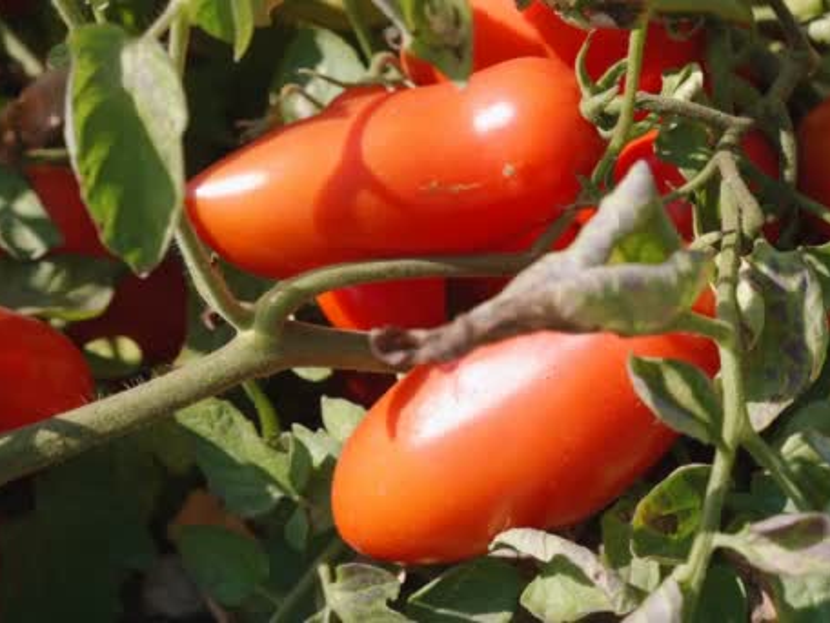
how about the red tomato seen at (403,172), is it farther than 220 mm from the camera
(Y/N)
Y
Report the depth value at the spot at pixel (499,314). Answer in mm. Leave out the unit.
353
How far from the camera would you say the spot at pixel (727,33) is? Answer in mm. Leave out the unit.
490
